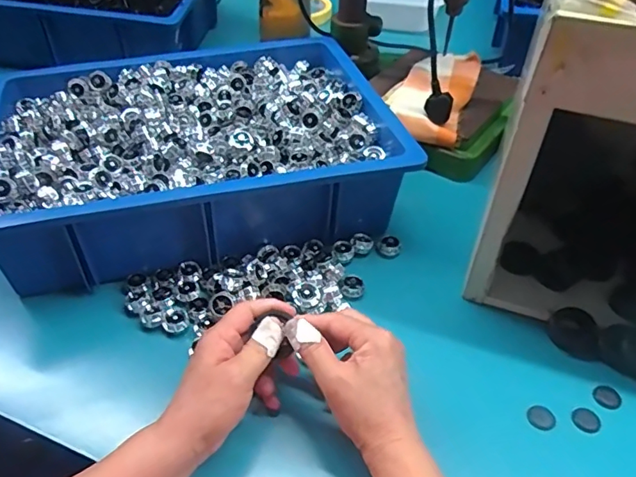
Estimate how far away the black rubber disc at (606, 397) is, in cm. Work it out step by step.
Opposite edges: (592, 397), (621, 397)
Physical size ~ 2.4 cm
Size in the image = 621 - 592 = 29 px
Focal length ~ 520 px
Distance = focal length * physical size / size in the image = 520 * 2.4 / 29 = 43.0 cm
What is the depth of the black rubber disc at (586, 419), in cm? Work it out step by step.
Opposite edges: (572, 421), (600, 421)
Physical size ~ 2.3 cm
Size in the image = 600 - 572 = 28 px
Distance = focal length * physical size / size in the image = 520 * 2.3 / 28 = 42.7 cm
